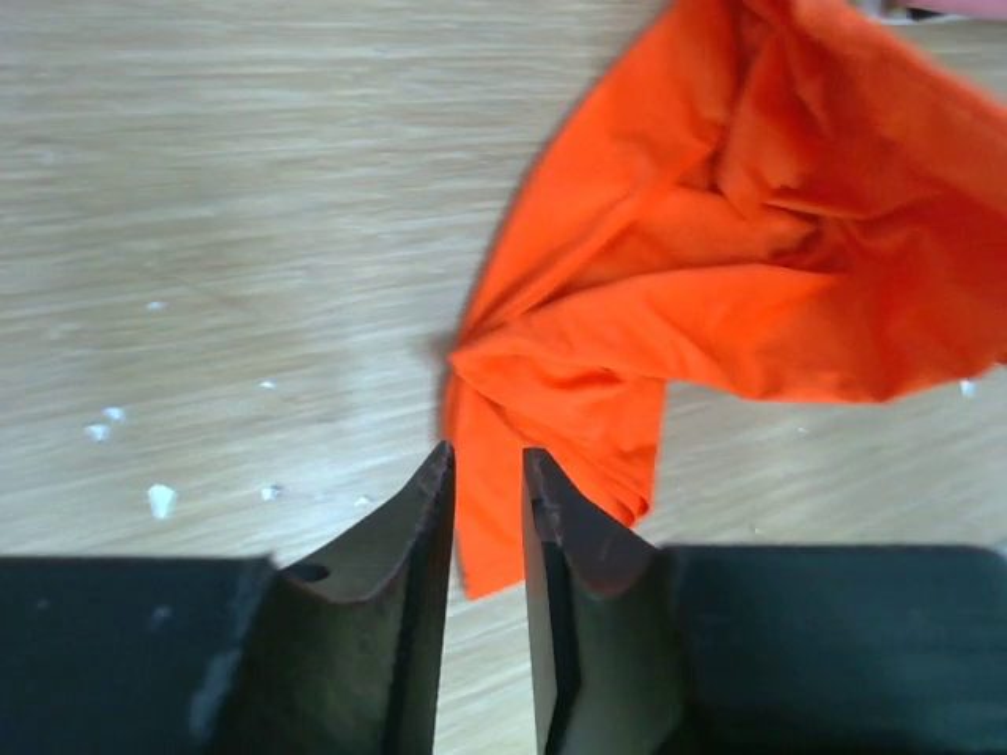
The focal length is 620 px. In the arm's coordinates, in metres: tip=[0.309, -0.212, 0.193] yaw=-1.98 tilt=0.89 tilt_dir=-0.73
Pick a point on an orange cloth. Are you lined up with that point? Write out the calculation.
Orange cloth: at (763, 216)
Going straight down, the gripper lands at: (363, 399)
Offset right in the image ≈ 0.245 m
Offset up in the image ≈ 0.111 m
Image right, in the arm's axes = (cos(yaw), sin(yaw)) = (cos(-1.98), sin(-1.98)) = (-0.398, -0.917)
Image up, in the arm's axes = (-sin(yaw), cos(yaw)) = (0.917, -0.398)
Move = offset right * image right + offset up * image up = 0.245 * (-0.398, -0.917) + 0.111 * (0.917, -0.398) = (0.004, -0.269) m
Goal = tip + move = (0.309, -0.212) + (0.004, -0.269) = (0.313, -0.481) m
Length of the move = sqrt(0.004^2 + (-0.269)^2) = 0.269 m
Lined up (within 0.02 m)? 0.269 >= 0.02, so no
